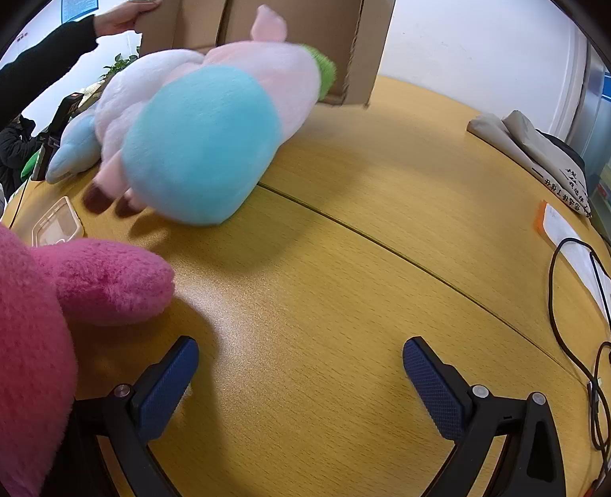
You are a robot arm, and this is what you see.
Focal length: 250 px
**Question:** Give me the range from the camera to pixel (333, 234). Give it in inches. Tell me briefly.
**Answer:** I'd say 6.1 inches.

**Question:** Which of these is closer to the viewer: pixel (200, 135) or pixel (403, 203)? Tell me briefly.
**Answer:** Pixel (200, 135).

**Question:** How far off is pixel (261, 300) from whoever took this picture (inches)? Tell me briefly.
**Answer:** Pixel (261, 300) sits about 4.9 inches away.

